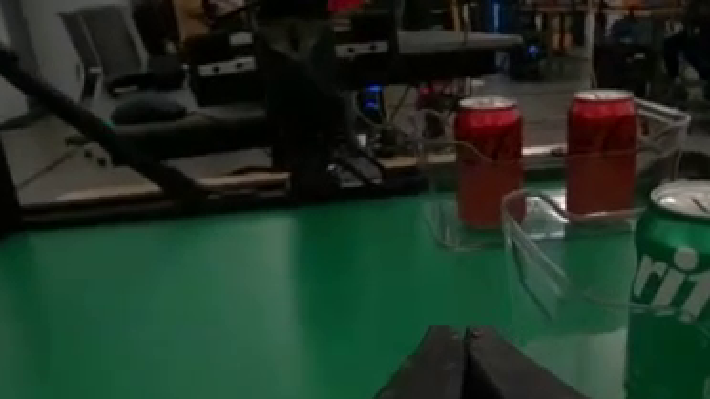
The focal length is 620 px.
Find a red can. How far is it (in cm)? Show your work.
Location: (604, 123)
Endpoints: (602, 90), (602, 210)
Span in pixels = 210 - 90 = 120 px
Actual span ≈ 11.5 cm
Depth = focal length · actual span / span in pixels = 620 · 11.5 / 120 = 59.4 cm
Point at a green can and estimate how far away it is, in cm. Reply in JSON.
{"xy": [705, 241], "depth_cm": 29.6}
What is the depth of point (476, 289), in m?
0.511
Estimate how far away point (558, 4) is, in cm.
485.8
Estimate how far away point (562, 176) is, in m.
0.778
